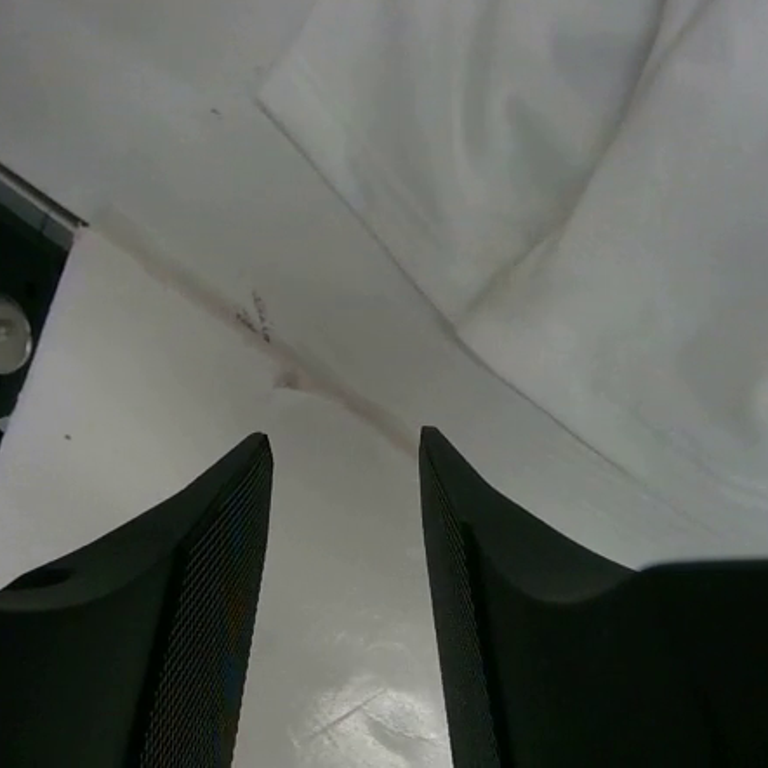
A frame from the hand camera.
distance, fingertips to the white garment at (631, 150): 0.102 m.
